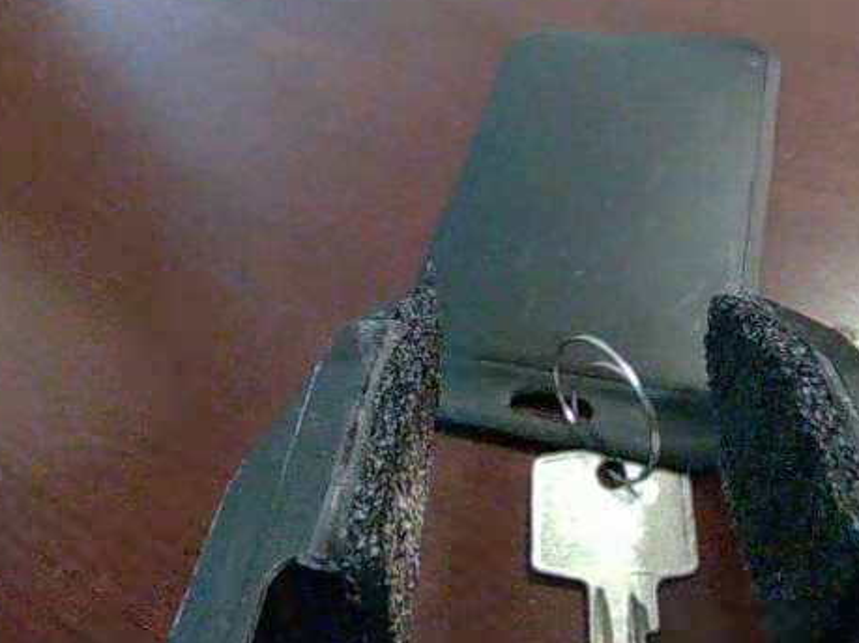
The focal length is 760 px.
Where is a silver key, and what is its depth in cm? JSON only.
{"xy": [611, 542], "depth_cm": 10.9}
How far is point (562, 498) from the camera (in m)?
0.114
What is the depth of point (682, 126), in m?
0.162
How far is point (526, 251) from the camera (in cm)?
14.6
